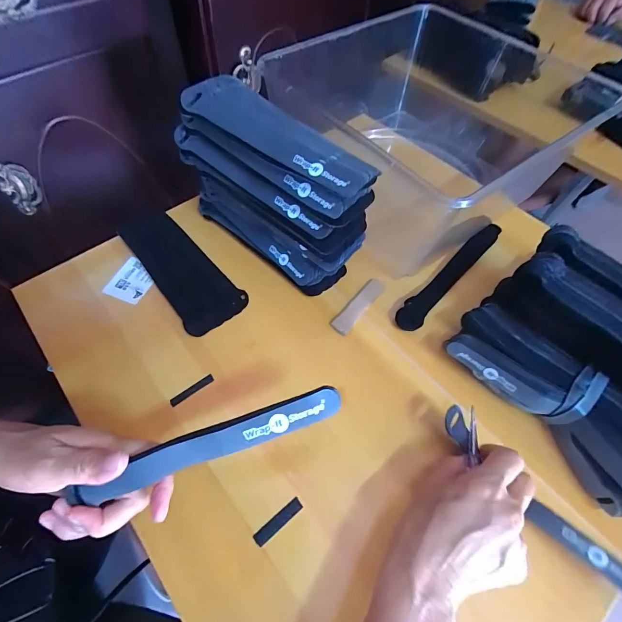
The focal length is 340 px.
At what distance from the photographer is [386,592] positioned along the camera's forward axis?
22.1cm

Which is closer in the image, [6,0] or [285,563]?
[285,563]

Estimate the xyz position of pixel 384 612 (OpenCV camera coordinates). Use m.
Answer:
(0.047, 0.194, 0.214)

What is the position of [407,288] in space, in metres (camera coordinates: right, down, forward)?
(0.112, -0.027, 0.407)

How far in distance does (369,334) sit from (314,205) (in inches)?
5.97

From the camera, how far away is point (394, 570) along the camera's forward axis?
0.746 ft

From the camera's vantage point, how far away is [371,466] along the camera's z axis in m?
0.309

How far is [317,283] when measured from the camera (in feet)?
1.296

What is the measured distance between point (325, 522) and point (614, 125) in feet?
2.503

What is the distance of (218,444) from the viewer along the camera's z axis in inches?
8.67

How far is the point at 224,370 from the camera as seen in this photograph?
1.140ft

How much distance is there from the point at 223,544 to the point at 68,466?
0.466 feet

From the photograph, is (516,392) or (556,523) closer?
(556,523)

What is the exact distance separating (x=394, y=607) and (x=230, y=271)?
0.340 m

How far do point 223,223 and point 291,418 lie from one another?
1.005ft

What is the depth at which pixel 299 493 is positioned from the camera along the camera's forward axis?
29.2 centimetres

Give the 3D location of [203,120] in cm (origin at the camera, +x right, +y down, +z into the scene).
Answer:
(-10.6, -18.7, 33.4)

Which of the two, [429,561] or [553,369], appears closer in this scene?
[429,561]

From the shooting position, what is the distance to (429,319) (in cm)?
39.6

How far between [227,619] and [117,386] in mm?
221

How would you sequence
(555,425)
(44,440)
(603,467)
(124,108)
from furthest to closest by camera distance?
(124,108) → (555,425) → (603,467) → (44,440)

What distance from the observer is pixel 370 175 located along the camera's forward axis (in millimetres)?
311

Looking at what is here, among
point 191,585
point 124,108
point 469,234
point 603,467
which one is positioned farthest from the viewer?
point 124,108
